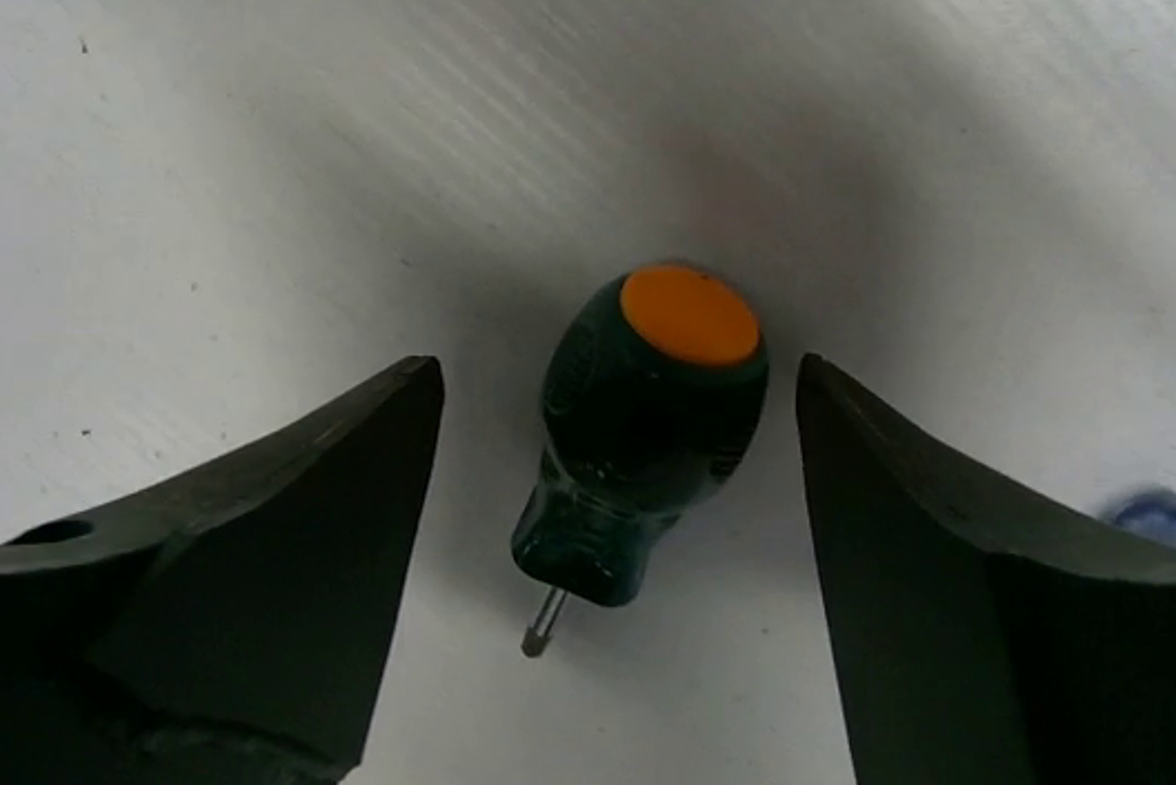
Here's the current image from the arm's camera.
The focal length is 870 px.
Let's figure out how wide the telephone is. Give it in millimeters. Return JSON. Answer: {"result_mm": null}
